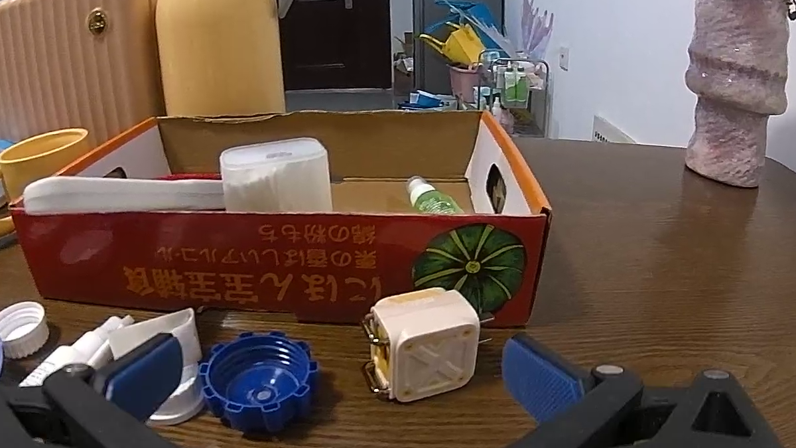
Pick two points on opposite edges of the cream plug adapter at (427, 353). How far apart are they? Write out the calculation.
Real span ≈ 5.0 cm
Endpoints: (415, 291), (436, 395)
Span in pixels = √((436 − 415)² + (395 − 291)²) = 106 px
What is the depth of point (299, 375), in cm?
21.6
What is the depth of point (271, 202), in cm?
28.1
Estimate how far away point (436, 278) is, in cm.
25.0
